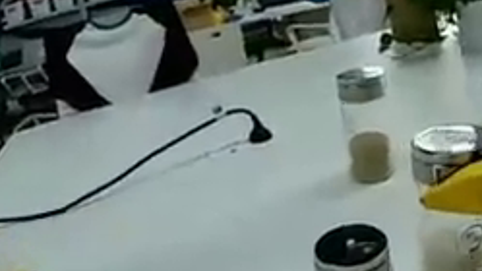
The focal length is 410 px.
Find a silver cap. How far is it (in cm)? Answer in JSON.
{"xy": [361, 84], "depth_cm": 41.5}
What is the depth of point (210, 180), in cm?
52.8
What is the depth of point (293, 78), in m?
0.984
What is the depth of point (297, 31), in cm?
265.3
